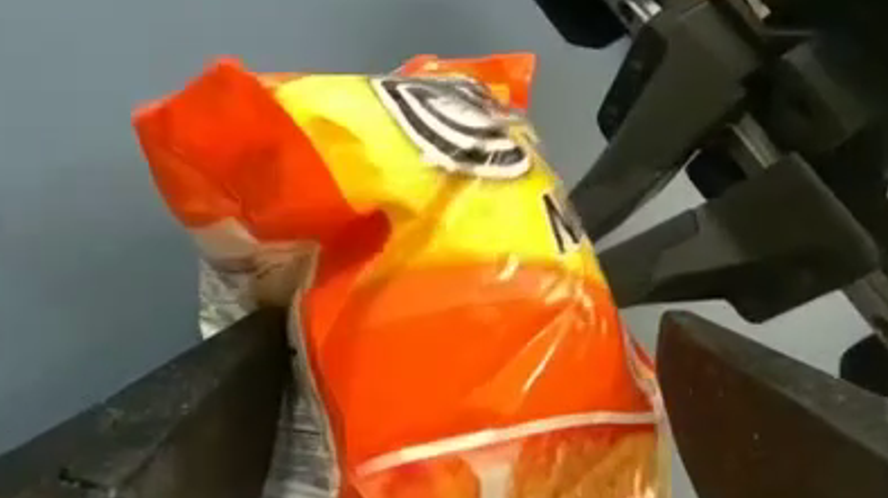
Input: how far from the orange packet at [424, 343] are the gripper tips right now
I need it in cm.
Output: 2.0
